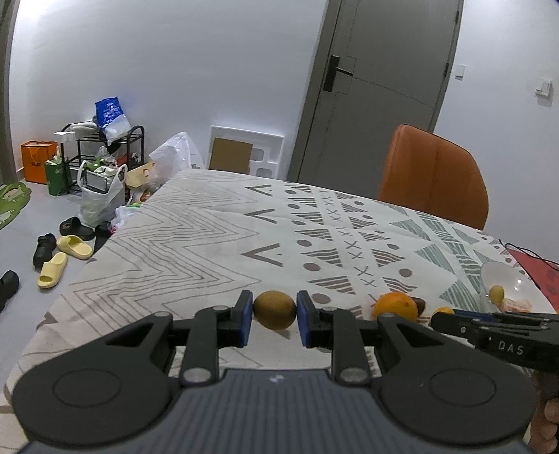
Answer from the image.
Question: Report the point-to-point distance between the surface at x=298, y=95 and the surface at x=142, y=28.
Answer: ~112.6 cm

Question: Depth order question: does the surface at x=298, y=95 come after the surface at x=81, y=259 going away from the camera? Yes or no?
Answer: yes

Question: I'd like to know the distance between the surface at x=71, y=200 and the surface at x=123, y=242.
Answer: ~183.6 cm

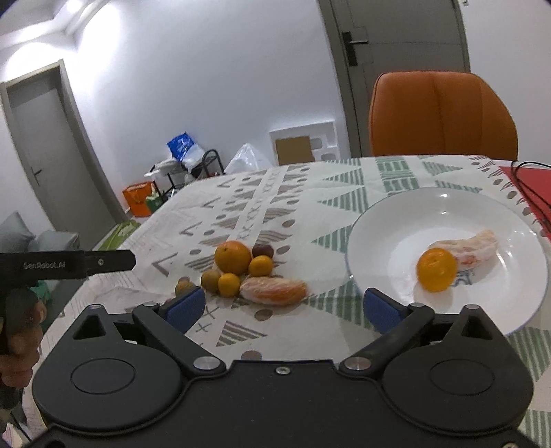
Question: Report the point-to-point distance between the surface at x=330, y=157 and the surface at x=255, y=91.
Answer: ~69.3 cm

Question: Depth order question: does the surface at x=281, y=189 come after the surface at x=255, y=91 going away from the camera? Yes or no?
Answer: no

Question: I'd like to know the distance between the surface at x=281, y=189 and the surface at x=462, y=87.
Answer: ~63.6 cm

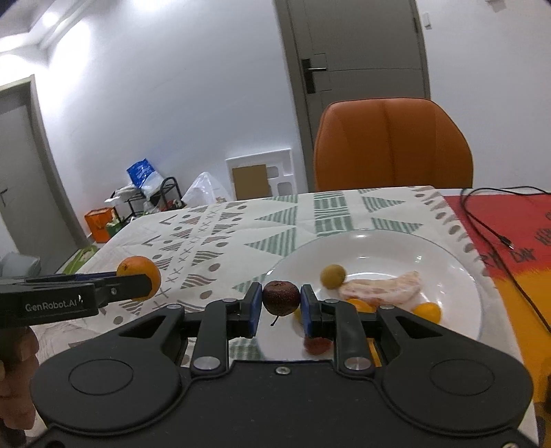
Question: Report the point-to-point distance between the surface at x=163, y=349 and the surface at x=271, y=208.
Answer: ~41.8 cm

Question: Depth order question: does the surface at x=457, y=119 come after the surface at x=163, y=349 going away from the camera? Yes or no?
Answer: yes

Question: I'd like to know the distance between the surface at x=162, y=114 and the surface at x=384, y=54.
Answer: ~159.4 cm

